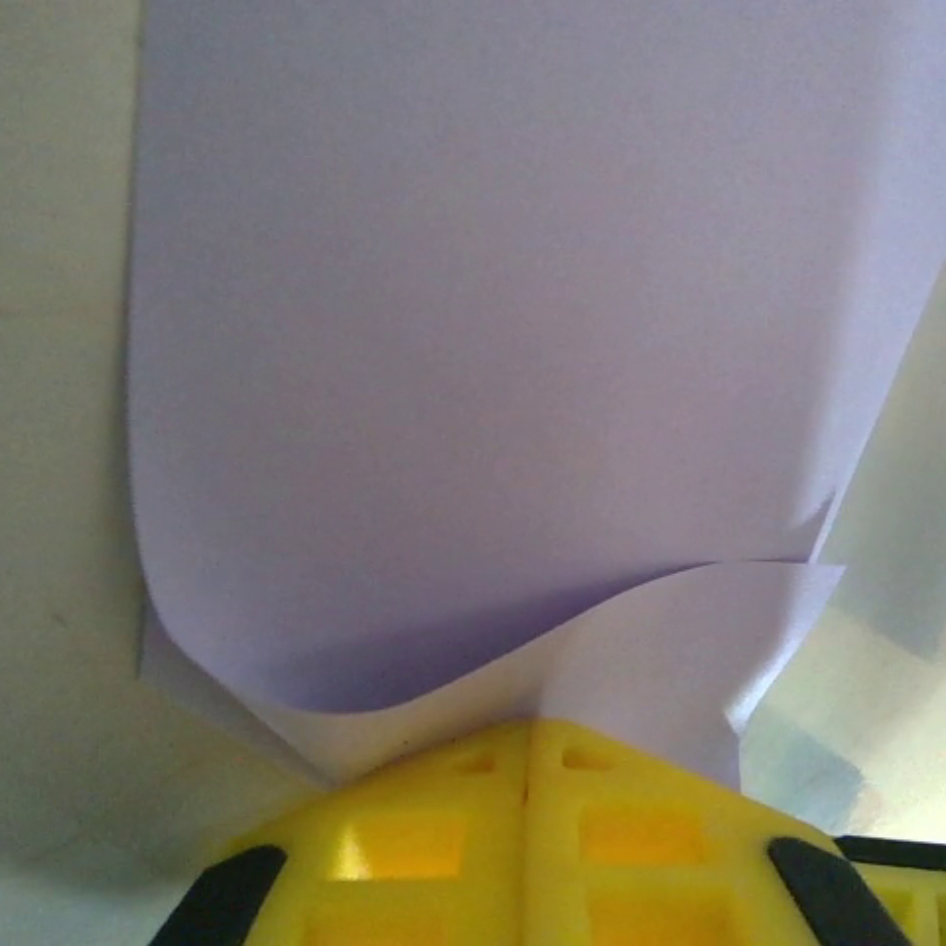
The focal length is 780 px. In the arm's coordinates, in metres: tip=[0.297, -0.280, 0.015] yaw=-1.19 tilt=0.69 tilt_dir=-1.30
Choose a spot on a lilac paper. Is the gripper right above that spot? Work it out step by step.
Lilac paper: at (525, 304)
Spot straight below the gripper: (521, 757)
Gap right in the picture ≈ 0.000 m
Gap up in the picture ≈ 0.057 m
Picture right, in the arm's axes = (cos(yaw), sin(yaw)) = (cos(-1.19), sin(-1.19)) = (0.372, -0.928)
Picture up, in the arm's axes = (-sin(yaw), cos(yaw)) = (0.928, 0.372)
Move = gap right * picture right + gap up * picture up = 0.000 * (0.372, -0.928) + 0.057 * (0.928, 0.372) = (0.053, 0.021) m
Goal = tip + move = (0.297, -0.280) + (0.053, 0.021) = (0.350, -0.259) m
Length of the move = sqrt(0.053^2 + 0.021^2) = 0.057 m
Lined up (within 0.02 m)? 0.057 >= 0.02, so no
